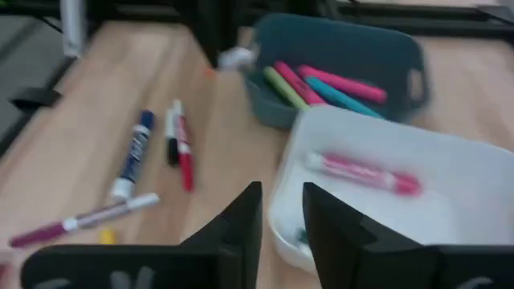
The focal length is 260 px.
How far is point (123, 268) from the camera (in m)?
0.04
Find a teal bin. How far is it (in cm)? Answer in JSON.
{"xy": [338, 40], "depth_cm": 34.9}
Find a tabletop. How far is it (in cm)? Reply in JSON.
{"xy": [88, 120], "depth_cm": 33.8}
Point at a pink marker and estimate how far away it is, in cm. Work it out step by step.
Position in the image: (361, 173)
Edge pixels: (306, 158), (420, 188)
Span in the image = √((420 - 306)² + (188 - 158)²) = 118 px
True span ≈ 12.1 cm
Distance from the camera = focal length × true span / span in the image = 260 × 12.1 / 118 = 26.7 cm
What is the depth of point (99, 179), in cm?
28.8
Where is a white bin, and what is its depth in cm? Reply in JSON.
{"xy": [450, 177], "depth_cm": 26.3}
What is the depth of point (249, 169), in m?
0.30
